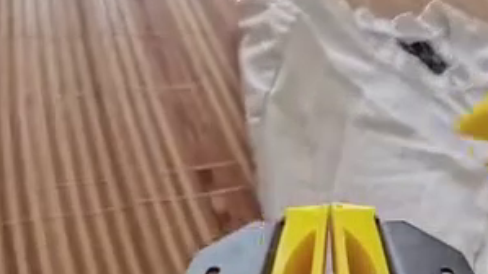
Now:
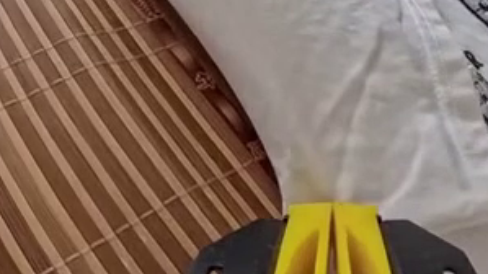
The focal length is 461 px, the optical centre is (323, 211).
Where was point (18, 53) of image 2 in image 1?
[84, 175]
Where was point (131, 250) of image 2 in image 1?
out of view
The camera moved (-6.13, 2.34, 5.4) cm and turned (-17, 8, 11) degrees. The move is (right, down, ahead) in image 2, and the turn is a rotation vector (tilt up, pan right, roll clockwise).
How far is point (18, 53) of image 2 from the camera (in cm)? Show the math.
Same point in image 1: (84, 175)
Lens distortion: too large to triangulate
Depth ≈ 29.2 cm
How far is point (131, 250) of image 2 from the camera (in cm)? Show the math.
Same point in image 1: out of view, so can't triangulate
Depth ≈ 27.7 cm
